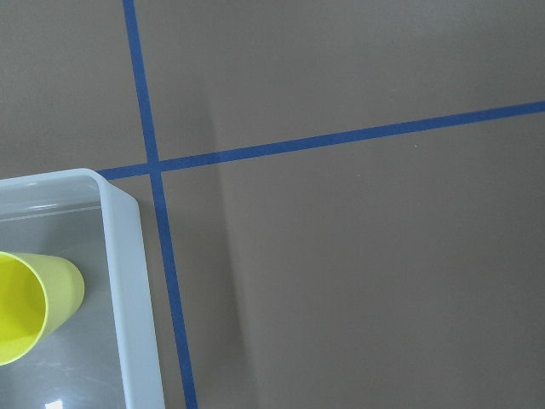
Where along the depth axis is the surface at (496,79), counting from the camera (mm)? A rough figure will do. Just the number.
375
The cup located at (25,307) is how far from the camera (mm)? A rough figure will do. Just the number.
340
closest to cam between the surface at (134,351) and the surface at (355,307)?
surface at (134,351)
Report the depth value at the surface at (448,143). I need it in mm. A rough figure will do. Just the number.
371
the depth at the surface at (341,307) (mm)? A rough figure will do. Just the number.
361
